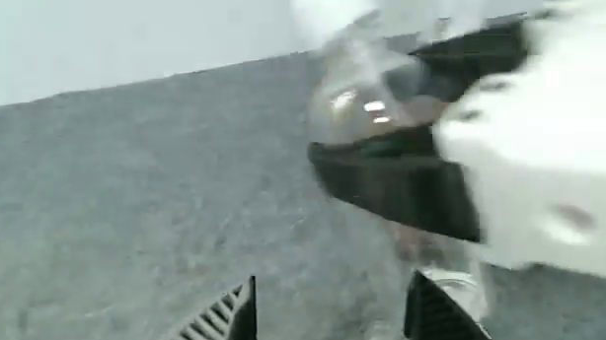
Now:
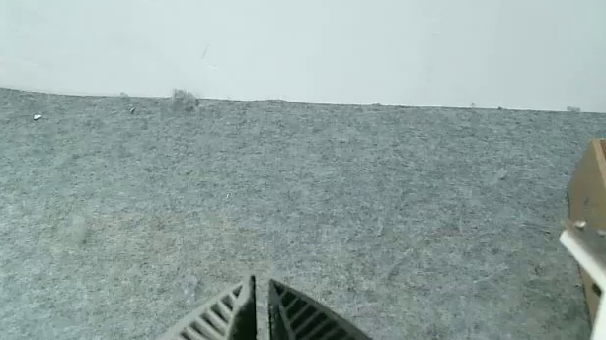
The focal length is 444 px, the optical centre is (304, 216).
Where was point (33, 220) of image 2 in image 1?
out of view
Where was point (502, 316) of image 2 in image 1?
[320, 250]
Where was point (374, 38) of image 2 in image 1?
[155, 5]
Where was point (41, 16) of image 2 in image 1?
out of view
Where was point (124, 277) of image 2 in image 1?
out of view
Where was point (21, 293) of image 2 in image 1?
out of view
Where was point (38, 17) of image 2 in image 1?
out of view
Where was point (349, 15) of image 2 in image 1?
out of view
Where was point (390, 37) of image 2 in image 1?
[171, 1]
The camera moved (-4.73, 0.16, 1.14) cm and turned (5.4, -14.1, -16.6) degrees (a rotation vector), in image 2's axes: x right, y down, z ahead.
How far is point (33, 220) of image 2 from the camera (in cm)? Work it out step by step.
Match in image 1: out of view, so can't triangulate
Depth ~ 31.8 cm
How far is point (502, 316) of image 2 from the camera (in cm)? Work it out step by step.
Match in image 1: (320, 250)
Lens distortion: small
Corrected for the turn = (320, 250) rotated by (-5.4, 14.1, 16.6) degrees = (415, 314)
Shift in x = 415 - 502 = -87 px
Pixels from centre = 415 - 304 = 111 px
Depth = (focal length * move right - pixels from centre * move ahead) / shift = (444 * (-4.73) - 111 * 1.14) / (-87) = (-2100.12 - 126.54) / (-87) = -2226.66 / (-87) = 25.6 cm
